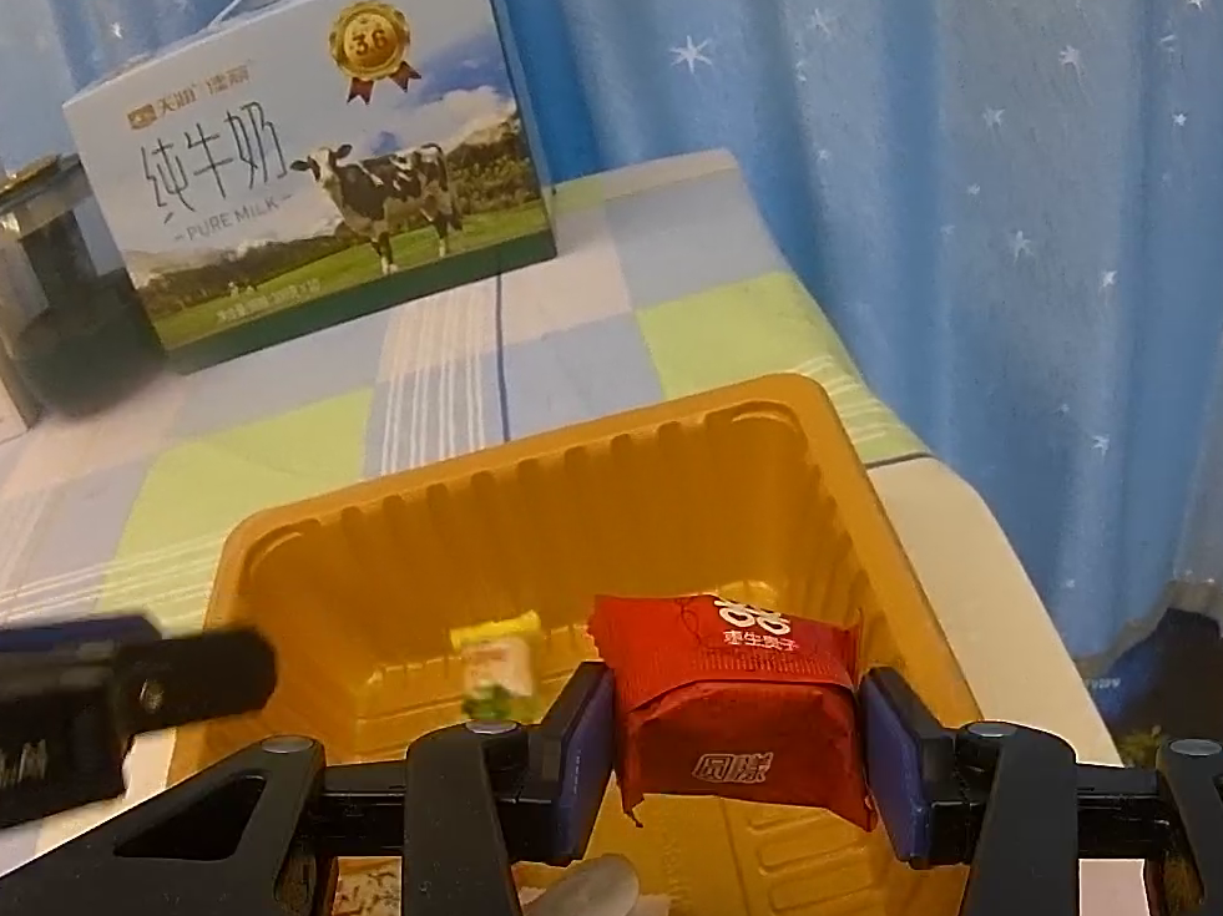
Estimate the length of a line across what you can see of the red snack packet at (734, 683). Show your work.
Real size ≈ 3.0 cm
Opposite edges: (726, 797), (741, 604)
Size in the image = sqrt((741 - 726)^2 + (797 - 604)^2) = 194 px
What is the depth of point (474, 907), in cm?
6.3
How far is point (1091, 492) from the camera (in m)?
0.88
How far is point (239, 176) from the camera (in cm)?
48.3
